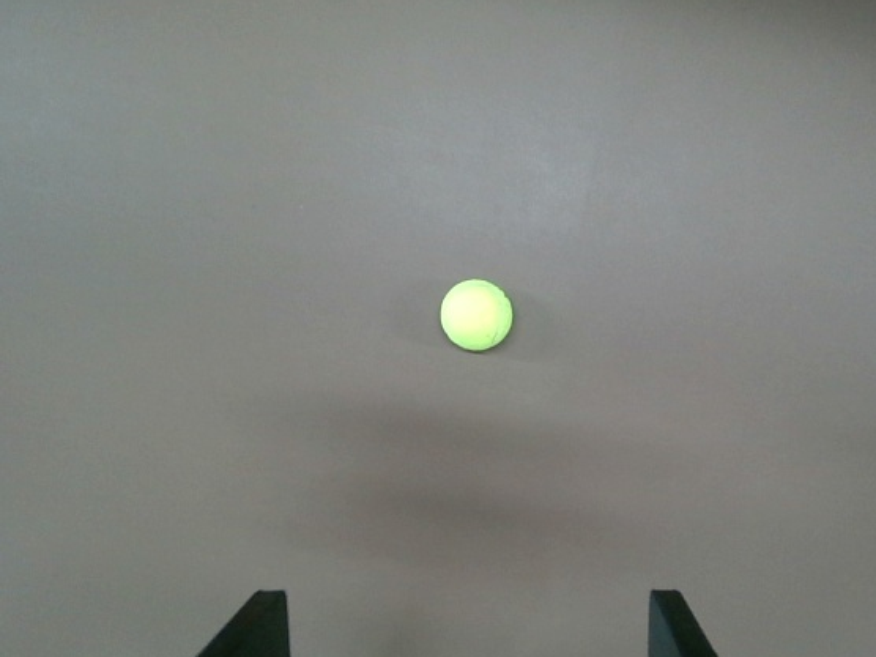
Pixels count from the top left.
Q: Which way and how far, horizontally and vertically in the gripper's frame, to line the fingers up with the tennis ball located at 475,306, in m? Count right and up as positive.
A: [-0.021, 0.084]
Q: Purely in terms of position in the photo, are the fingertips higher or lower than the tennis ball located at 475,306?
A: lower
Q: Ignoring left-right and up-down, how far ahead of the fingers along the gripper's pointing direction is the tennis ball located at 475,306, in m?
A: 0.399
